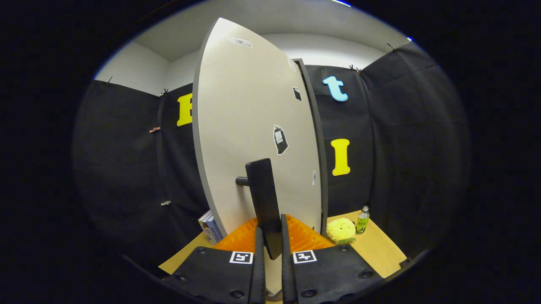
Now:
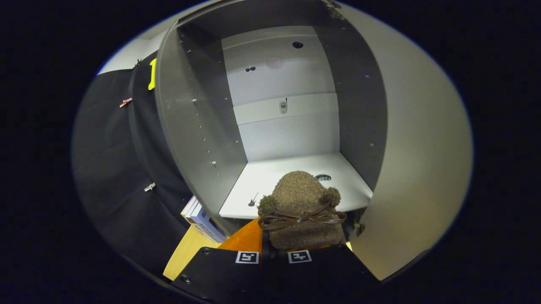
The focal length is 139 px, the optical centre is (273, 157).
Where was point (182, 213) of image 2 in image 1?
[198, 220]
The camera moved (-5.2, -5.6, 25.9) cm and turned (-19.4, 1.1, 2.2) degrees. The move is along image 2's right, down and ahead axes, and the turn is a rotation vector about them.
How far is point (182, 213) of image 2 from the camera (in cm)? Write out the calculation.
Same point in image 1: (198, 220)
Lens distortion: too large to triangulate
Depth ~ 37.8 cm
